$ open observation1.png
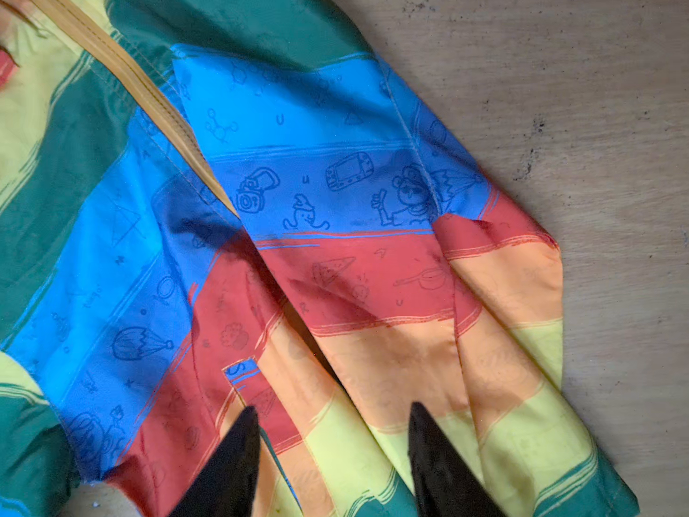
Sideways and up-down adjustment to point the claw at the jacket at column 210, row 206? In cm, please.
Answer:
left by 7.9 centimeters, up by 1.1 centimeters
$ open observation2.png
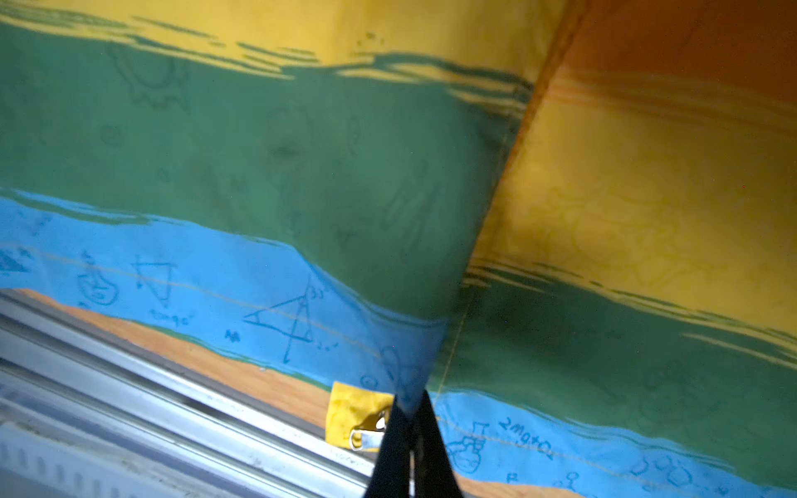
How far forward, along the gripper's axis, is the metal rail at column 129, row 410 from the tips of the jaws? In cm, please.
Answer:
3.0 centimeters
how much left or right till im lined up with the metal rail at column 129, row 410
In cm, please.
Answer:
left by 14.0 centimeters
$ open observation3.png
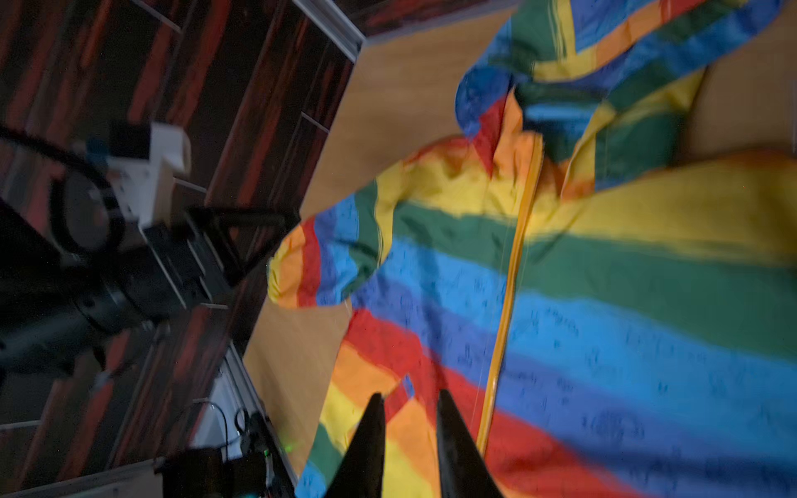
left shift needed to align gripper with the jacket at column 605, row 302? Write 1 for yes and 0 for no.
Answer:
0
